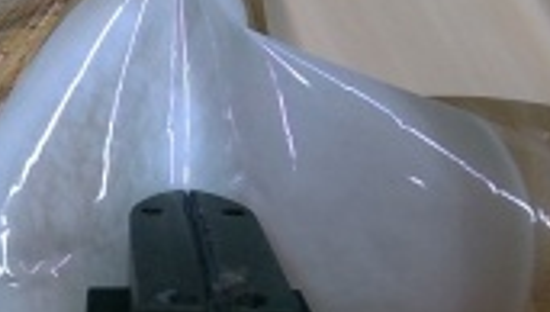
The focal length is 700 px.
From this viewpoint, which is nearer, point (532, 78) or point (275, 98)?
point (275, 98)

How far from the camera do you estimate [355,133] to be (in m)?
0.123

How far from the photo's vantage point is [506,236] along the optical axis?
4.52 inches

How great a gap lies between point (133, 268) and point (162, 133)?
39mm

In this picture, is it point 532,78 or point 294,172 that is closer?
point 294,172

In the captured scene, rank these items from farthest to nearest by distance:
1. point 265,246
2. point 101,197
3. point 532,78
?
point 532,78, point 101,197, point 265,246

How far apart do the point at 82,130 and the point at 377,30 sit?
6.7 cm

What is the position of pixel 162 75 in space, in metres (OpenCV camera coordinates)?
(-0.020, -0.014, 0.122)

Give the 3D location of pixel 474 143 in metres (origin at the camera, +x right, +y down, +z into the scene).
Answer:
(0.031, -0.002, 0.124)

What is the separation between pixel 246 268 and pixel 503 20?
0.097 metres

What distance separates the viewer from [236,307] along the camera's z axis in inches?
3.02

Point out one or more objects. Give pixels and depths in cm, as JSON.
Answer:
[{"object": "pouch", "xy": [78, 181], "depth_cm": 11.3}]

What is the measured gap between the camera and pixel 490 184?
118 millimetres

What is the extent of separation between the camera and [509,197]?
117mm

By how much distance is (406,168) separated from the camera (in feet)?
0.394

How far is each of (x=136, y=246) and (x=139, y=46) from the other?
0.048m

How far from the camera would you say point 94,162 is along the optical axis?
0.115 meters

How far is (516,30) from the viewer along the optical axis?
158 mm
